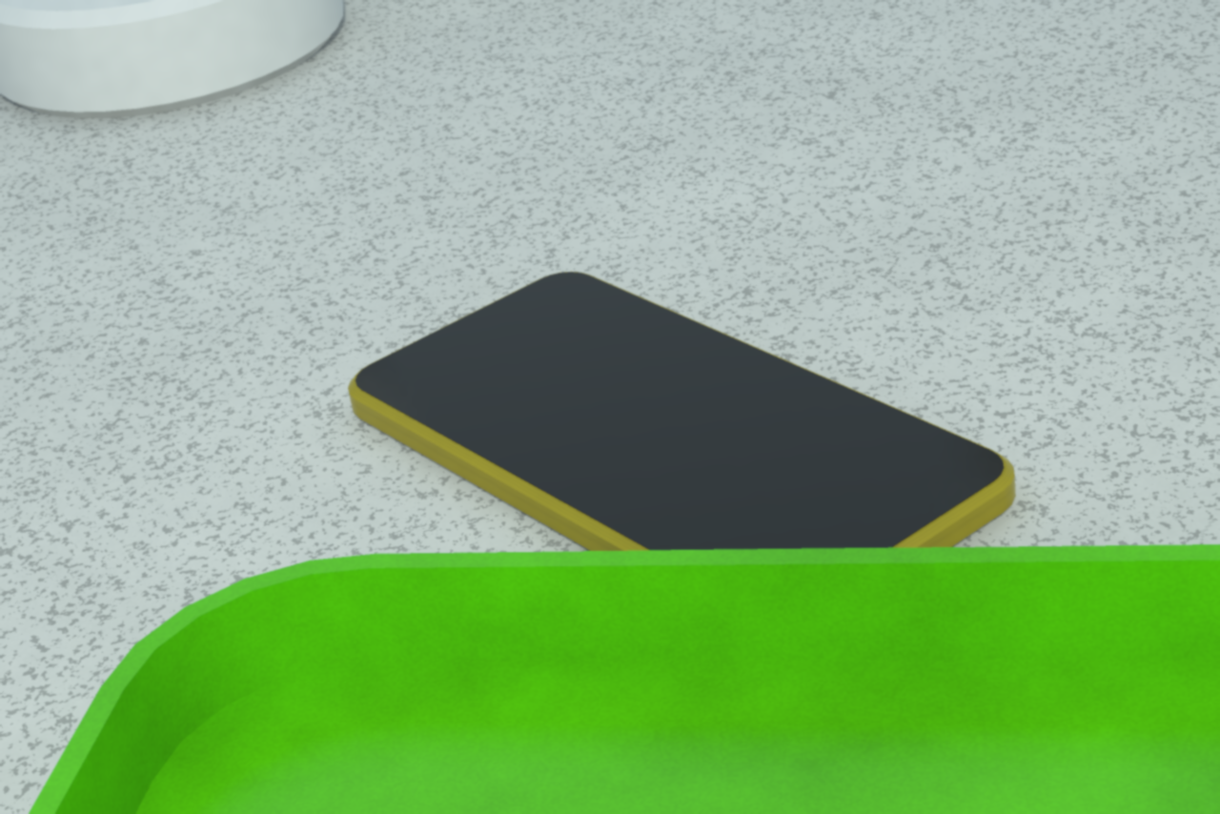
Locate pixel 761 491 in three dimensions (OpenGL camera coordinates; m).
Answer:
(0.030, -0.017, -0.438)

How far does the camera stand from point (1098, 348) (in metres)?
0.48

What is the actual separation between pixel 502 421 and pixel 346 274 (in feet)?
0.35

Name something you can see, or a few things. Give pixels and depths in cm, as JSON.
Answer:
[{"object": "phone", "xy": [671, 432], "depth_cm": 46.1}]

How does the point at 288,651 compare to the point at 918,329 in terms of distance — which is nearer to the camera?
the point at 288,651

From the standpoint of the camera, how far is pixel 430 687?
1.330ft

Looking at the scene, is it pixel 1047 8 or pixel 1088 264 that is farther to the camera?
pixel 1047 8

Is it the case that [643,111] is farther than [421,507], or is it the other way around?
[643,111]

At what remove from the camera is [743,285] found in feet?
1.74

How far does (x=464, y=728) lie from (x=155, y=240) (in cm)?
24.6

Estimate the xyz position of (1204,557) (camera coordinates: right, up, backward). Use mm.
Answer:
(101, -25, -374)

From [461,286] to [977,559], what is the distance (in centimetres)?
20.3

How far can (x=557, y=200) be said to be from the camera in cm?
58.5

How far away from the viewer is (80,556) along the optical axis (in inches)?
18.32

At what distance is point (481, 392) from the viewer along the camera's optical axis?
1.594 feet

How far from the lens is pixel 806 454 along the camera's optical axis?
0.45 metres

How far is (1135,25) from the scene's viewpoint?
25.00 inches

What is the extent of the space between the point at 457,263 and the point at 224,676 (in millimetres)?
179
